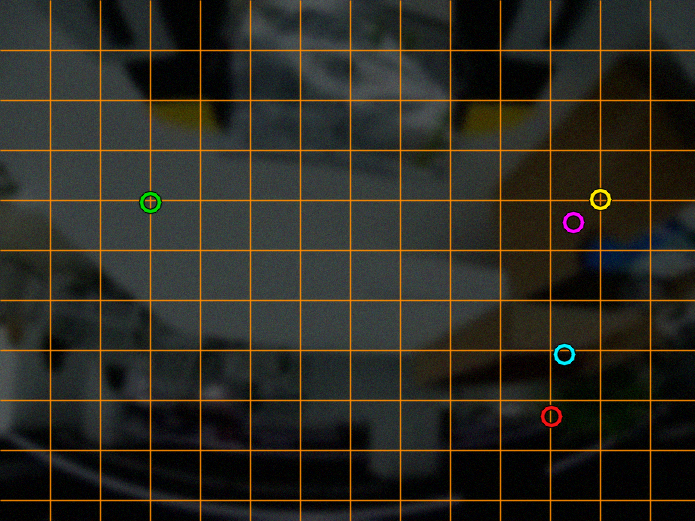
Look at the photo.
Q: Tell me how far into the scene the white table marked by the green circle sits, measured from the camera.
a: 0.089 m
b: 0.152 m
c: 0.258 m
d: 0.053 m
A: c: 0.258 m
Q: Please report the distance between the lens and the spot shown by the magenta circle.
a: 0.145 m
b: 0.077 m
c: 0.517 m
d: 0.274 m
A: a: 0.145 m
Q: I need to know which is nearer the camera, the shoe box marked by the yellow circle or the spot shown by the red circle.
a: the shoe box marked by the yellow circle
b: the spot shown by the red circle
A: a: the shoe box marked by the yellow circle
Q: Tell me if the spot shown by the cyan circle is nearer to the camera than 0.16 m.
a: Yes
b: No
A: b: No
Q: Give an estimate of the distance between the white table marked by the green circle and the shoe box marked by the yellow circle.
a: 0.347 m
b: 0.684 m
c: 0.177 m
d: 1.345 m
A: a: 0.347 m
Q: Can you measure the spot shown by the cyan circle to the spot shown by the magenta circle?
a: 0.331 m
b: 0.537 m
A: a: 0.331 m
